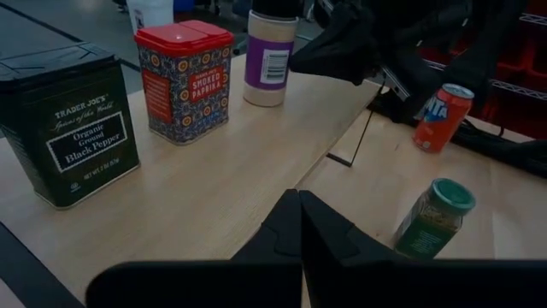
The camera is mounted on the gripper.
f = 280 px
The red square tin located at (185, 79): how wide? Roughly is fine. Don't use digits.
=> seven centimetres
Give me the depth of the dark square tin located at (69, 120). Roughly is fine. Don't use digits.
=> fourteen centimetres
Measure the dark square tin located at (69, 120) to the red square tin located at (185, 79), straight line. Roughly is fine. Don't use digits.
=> eight centimetres
